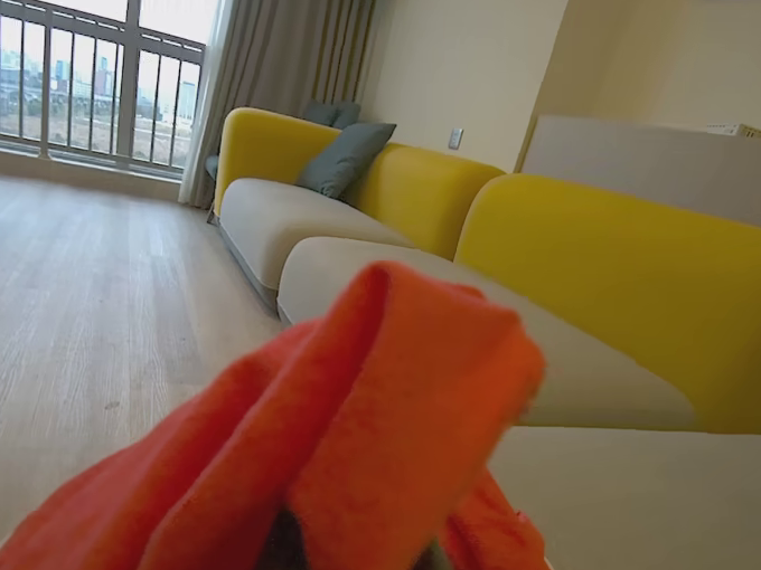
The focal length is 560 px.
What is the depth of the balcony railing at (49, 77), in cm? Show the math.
Real span ≈ 84.6 cm
Opposite edges: (34, 145), (65, 8)
Span in pixels = sqrt((65 - 34)^2 + (145 - 8)^2) = 140 px
Depth = focal length * real span / span in pixels = 560 * 84.6 / 140 = 338.4 cm
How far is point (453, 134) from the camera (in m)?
2.714
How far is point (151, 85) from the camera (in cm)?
361.5
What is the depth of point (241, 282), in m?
2.298
